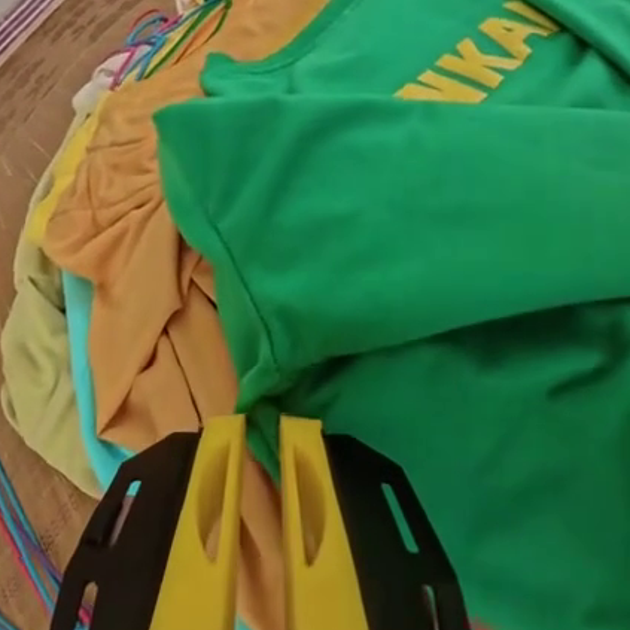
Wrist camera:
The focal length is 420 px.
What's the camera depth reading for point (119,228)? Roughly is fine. 297 mm.
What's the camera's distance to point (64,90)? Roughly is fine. 695 mm.
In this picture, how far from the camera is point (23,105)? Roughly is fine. 796 mm.
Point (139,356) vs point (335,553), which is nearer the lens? Point (335,553).
